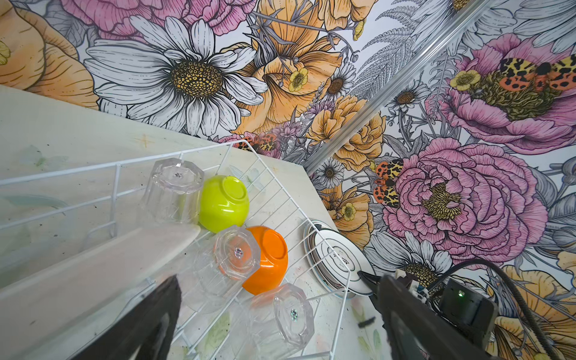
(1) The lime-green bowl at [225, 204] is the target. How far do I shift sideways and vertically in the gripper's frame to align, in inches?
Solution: 3.6 to the left / 4.3 down
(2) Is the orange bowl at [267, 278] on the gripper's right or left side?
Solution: left
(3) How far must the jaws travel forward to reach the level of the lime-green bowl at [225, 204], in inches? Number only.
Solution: 8.8
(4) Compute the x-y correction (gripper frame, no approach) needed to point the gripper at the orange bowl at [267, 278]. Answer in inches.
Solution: 0.8 to the left / 7.9 down
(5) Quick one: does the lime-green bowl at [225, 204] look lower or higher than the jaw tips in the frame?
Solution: higher
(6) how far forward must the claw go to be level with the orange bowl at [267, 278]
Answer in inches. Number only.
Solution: 6.3
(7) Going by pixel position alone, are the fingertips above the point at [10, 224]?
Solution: no
